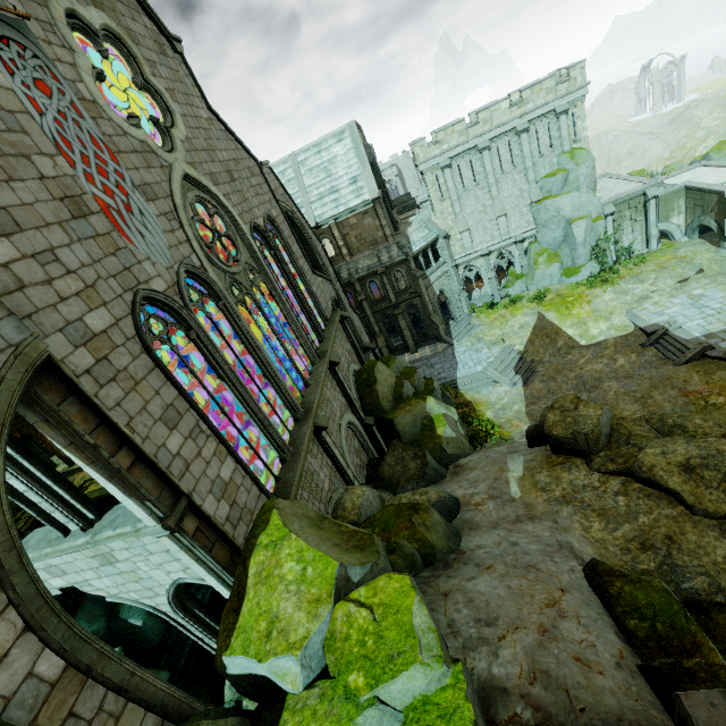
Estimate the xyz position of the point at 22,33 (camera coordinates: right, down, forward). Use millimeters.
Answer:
(-7542, -7291, 8031)

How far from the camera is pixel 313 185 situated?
32250mm

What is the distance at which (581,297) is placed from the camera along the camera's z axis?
102 ft

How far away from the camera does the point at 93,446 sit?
22.2ft

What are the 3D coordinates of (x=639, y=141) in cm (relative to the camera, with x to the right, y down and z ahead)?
(5479, -4399, 7200)

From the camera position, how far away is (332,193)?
31.7 metres

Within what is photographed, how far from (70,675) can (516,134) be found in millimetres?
38525

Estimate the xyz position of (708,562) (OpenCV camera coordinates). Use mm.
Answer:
(9367, 5399, 9844)

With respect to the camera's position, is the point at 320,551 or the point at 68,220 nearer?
the point at 320,551

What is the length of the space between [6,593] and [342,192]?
3227cm

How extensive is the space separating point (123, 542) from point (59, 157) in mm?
8828

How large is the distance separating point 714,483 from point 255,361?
49.9 feet

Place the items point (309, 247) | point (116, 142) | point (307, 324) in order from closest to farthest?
1. point (116, 142)
2. point (307, 324)
3. point (309, 247)

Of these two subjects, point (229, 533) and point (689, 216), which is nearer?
point (229, 533)

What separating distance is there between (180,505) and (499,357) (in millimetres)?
27515

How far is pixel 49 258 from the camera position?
22.8ft

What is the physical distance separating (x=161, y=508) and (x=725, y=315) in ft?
110

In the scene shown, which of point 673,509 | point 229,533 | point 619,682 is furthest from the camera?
point 673,509

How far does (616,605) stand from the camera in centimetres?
768

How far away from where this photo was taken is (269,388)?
45.5 feet

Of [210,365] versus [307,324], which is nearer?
[210,365]

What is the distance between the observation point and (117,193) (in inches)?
360

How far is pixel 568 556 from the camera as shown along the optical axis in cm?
927
